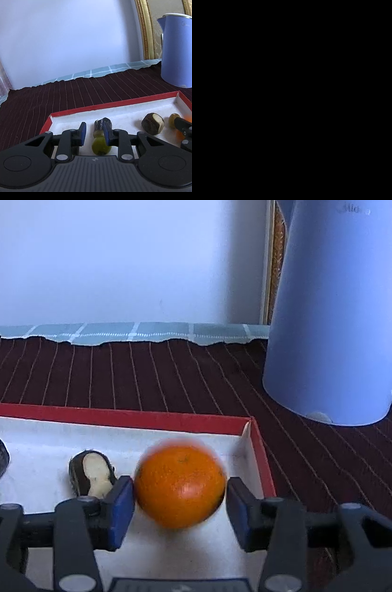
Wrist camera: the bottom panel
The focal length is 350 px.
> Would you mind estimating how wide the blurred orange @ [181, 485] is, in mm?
34 millimetres
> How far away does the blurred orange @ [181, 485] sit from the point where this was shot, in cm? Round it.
About 13 centimetres from the camera.
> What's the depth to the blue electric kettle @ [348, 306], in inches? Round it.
It's 11 inches away.
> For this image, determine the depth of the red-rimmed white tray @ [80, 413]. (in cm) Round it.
25 centimetres from the camera.
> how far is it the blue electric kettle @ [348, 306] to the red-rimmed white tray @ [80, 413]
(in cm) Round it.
24 centimetres or so.
